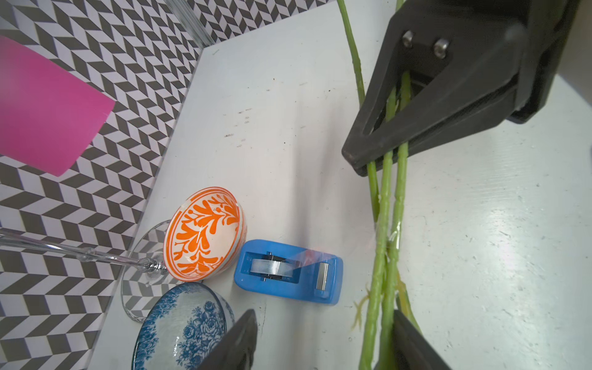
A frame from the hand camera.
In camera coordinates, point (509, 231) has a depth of 210 millimetres.
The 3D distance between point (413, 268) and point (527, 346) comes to 103 millimetres.
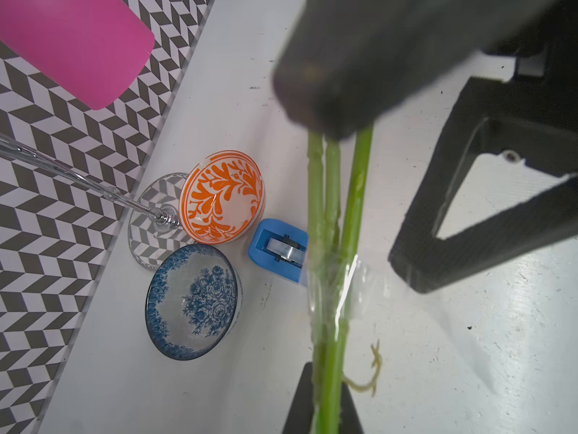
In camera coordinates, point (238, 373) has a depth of 291 millimetres.
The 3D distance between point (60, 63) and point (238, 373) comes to 310 millimetres.
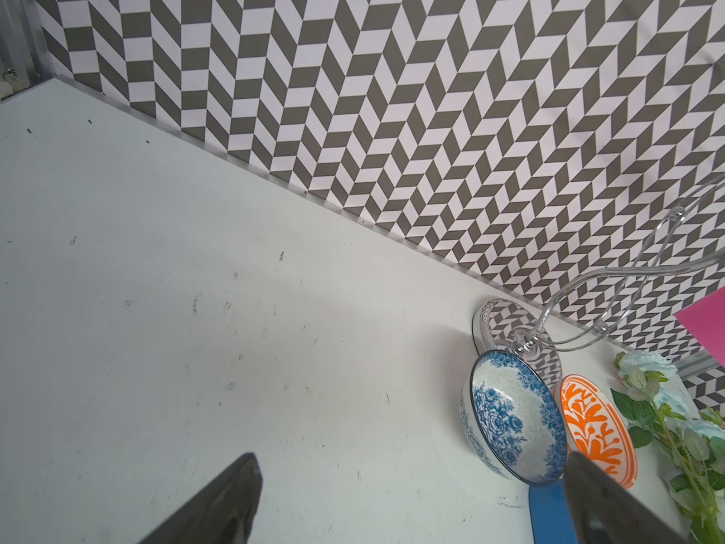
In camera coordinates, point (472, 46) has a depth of 305 millimetres.
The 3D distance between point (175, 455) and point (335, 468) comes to 108 millimetres.
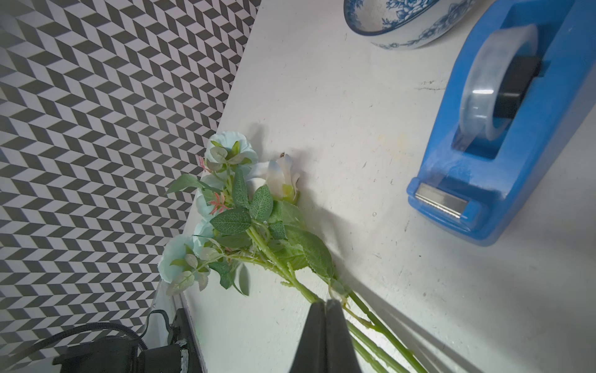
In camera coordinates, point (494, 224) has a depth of 106 millimetres.
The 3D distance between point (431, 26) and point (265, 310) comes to 290 millimetres.
